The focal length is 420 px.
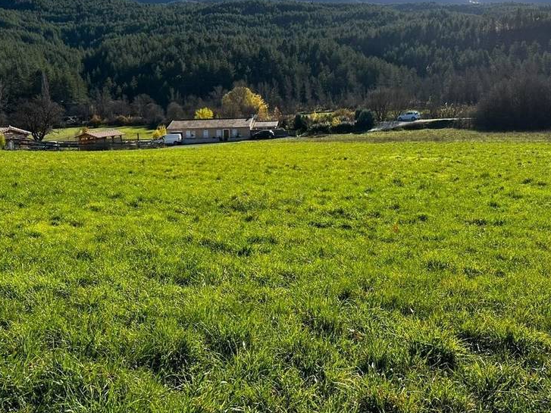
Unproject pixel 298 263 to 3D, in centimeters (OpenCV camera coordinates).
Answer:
(33, 85, 649)

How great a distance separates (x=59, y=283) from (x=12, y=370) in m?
1.94

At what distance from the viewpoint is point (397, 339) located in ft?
14.4

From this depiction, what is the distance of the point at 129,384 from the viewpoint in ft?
11.0

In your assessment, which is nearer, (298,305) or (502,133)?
(298,305)

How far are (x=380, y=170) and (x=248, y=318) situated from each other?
12386 mm

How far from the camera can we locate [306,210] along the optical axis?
9.94 metres

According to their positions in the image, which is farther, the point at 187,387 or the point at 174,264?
the point at 174,264

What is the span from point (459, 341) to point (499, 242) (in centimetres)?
387

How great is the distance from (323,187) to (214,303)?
8.05 metres

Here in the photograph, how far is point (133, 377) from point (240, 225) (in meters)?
5.13

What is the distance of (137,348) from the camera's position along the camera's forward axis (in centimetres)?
391

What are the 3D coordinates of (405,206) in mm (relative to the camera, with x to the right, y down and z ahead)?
(3013, -22, 10338)

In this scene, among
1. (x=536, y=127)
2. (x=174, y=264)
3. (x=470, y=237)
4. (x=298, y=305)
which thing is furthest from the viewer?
(x=536, y=127)

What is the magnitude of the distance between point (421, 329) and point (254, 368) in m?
1.86

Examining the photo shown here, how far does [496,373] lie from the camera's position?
3.95m

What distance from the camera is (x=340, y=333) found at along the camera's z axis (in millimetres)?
4544

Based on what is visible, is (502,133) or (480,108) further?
(480,108)

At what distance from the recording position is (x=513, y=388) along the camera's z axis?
3.77 m

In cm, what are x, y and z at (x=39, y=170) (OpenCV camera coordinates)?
(-839, -128, 1390)

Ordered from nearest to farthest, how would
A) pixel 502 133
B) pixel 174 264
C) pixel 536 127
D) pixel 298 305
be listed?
pixel 298 305, pixel 174 264, pixel 502 133, pixel 536 127

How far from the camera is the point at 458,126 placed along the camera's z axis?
70961mm

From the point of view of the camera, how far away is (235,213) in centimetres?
951
